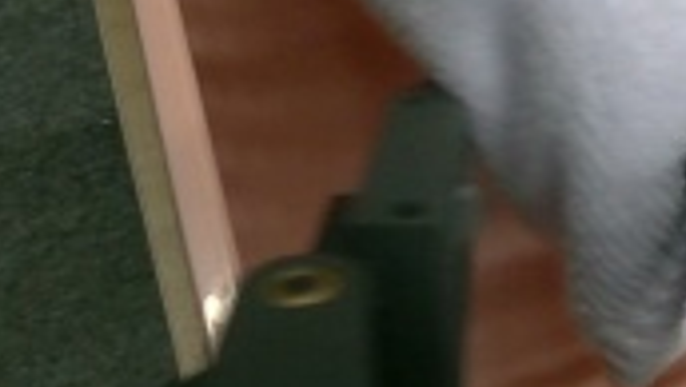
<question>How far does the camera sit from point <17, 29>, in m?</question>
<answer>0.95 m</answer>
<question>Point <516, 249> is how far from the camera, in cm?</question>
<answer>21 cm</answer>
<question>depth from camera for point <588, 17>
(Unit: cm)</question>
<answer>9 cm</answer>
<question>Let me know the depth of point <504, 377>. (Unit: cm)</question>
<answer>20 cm</answer>
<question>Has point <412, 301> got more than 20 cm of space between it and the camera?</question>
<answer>no</answer>
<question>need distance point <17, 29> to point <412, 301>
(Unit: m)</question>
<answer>0.95 m</answer>
